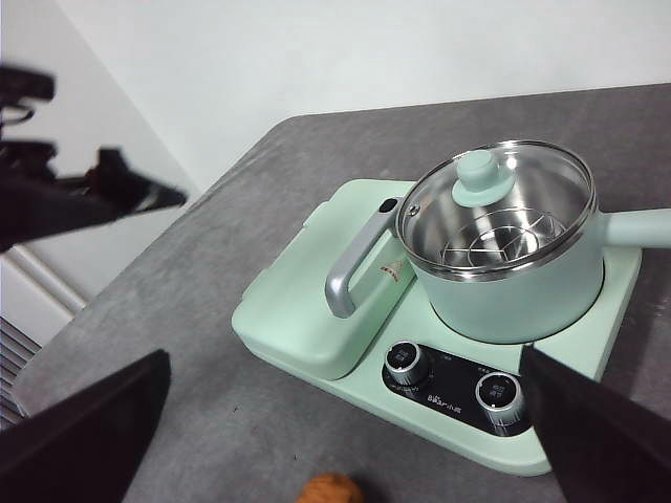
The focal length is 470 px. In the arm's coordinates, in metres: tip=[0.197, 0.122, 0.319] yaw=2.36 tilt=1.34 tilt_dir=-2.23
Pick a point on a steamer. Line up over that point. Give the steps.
Steamer: pixel (514, 272)
Where the gripper would land: below the image
Gap right in the image ≈ 0.059 m
Gap up in the image ≈ 0.182 m
Image right, in the arm's axes = (cos(yaw), sin(yaw)) = (cos(2.36), sin(2.36)) = (-0.710, 0.704)
Image up, in the arm's axes = (-sin(yaw), cos(yaw)) = (-0.704, -0.710)
Move = gap right · image right + gap up · image up = 0.059 · (-0.710, 0.704) + 0.182 · (-0.704, -0.710) = (-0.170, -0.088) m
Goal = tip + move = (0.197, 0.122) + (-0.170, -0.088) = (0.027, 0.034) m
Length of the move = √((-0.170)² + (-0.088)²) = 0.191 m
Lined up to begin with (within 0.02 m)? 0.191 ≥ 0.02, so no
